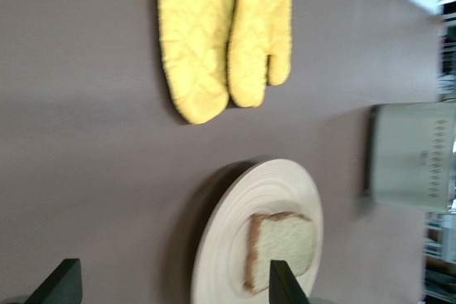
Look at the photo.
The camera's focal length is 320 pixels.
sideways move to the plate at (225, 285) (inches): right by 2
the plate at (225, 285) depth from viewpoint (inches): 17
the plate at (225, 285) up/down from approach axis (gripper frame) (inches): down by 5
